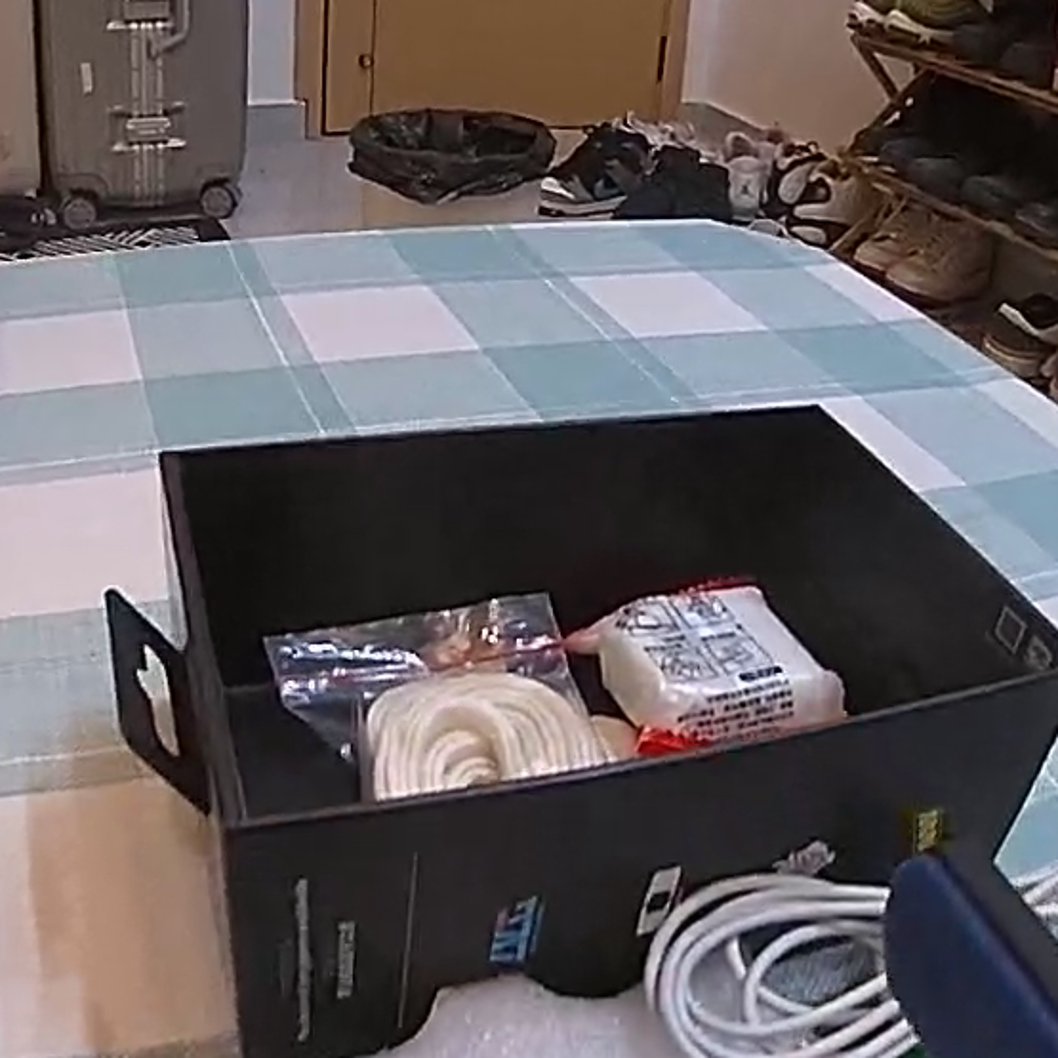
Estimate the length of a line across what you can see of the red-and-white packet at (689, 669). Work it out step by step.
Actual size ≈ 5.4 cm
Edge pixels: (604, 685), (807, 649)
Apparent size = sqrt((807 - 604)^2 + (685 - 649)^2) = 206 px
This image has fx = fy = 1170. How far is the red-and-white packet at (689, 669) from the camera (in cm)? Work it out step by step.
Distance from the camera = focal length * actual size / apparent size = 1170 * 5.4 / 206 = 30.7 cm
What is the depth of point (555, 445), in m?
0.289
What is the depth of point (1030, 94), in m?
1.407
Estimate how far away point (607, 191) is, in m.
2.058
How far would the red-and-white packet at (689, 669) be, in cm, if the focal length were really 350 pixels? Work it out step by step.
Distance from the camera = focal length * actual size / apparent size = 350 * 5.4 / 206 = 9.2 cm
